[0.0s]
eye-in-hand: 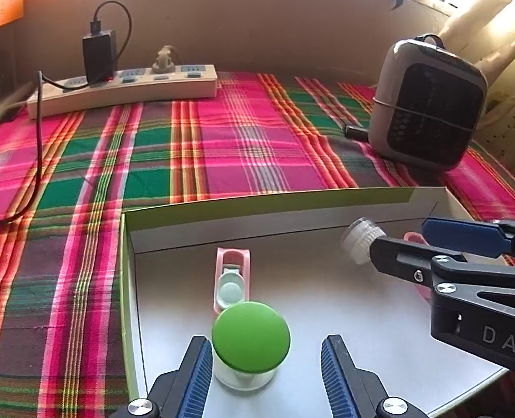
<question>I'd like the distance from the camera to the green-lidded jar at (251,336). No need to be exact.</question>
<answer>5 inches</answer>
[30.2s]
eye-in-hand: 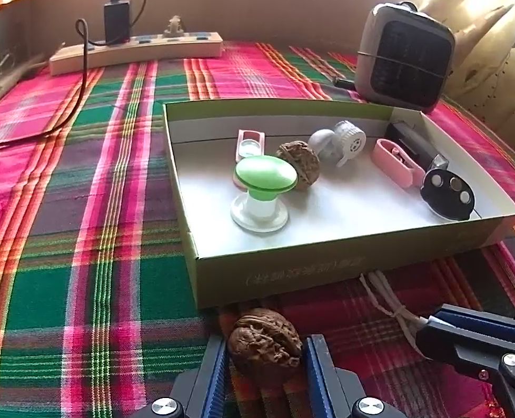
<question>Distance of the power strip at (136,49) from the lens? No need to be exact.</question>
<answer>16 inches</answer>
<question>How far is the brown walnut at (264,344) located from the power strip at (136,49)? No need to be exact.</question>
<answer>17 inches</answer>
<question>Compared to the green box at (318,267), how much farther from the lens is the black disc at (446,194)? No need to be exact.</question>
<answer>3 inches</answer>
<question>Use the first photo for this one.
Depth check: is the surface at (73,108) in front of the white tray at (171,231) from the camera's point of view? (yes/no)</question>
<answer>No</answer>
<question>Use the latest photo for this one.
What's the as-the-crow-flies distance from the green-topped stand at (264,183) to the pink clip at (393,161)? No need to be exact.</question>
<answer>5 inches</answer>
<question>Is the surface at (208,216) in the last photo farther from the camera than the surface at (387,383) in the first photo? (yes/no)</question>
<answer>Yes</answer>
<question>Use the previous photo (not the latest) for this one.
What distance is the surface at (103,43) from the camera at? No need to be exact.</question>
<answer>13 inches</answer>
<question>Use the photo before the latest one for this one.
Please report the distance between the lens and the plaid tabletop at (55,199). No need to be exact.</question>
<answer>9 inches</answer>
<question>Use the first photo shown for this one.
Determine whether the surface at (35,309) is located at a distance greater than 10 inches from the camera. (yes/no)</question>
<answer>No</answer>
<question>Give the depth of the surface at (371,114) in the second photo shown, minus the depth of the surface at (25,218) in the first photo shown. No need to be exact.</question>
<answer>3 inches</answer>
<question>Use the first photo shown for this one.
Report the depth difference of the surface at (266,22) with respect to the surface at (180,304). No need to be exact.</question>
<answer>13 inches</answer>
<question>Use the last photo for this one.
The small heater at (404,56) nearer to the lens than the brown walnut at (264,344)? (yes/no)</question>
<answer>No</answer>
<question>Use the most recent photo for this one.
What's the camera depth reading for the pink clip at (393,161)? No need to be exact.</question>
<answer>9 inches</answer>
